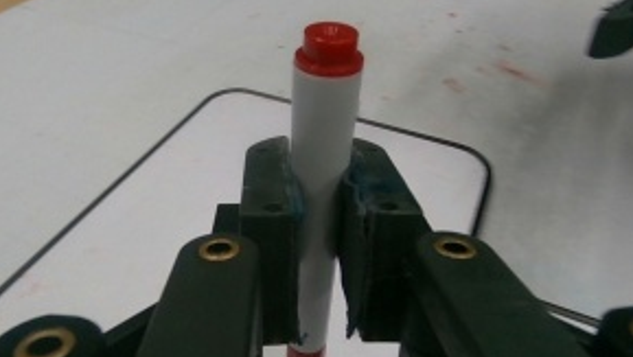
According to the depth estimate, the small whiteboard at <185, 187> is nine inches from the camera.
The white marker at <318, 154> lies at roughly four inches from the camera.
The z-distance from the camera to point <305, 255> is four inches.
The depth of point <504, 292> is three inches.
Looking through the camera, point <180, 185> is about nine inches away.
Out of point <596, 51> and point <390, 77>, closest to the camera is point <596, 51>.
